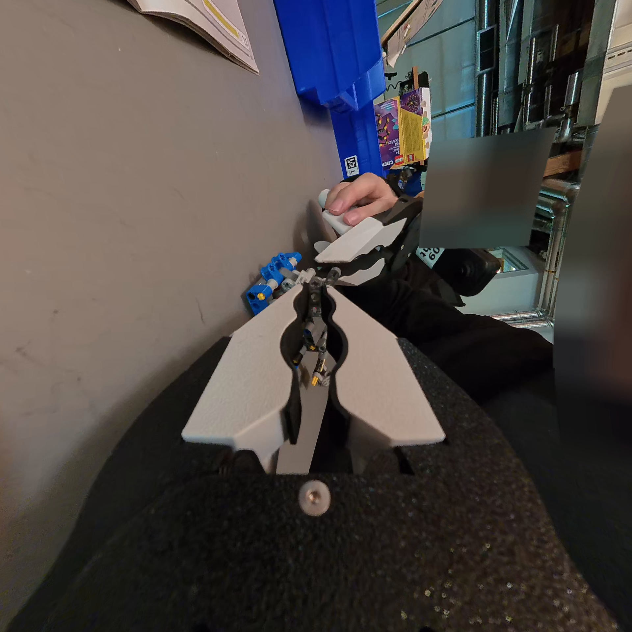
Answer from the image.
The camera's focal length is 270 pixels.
> Figure out whether the spot at pixel <295, 36> or the spot at pixel <315, 99> is nearer the camera.
Going with the spot at pixel <295, 36>.
> how about the spot at pixel <80, 201>, is it farther than 20 cm from the camera
True or false?
false
> Is the spot at pixel <407, 15> or is the spot at pixel <529, 369> the farther one from the camera?
The spot at pixel <407, 15> is deeper.
> Estimate depth: the spot at pixel <246, 488>. Give it in centimetres. Round it.
Close to 5 cm.
> Is the spot at pixel <530, 366> out past 50 cm from the camera? True or false?
false
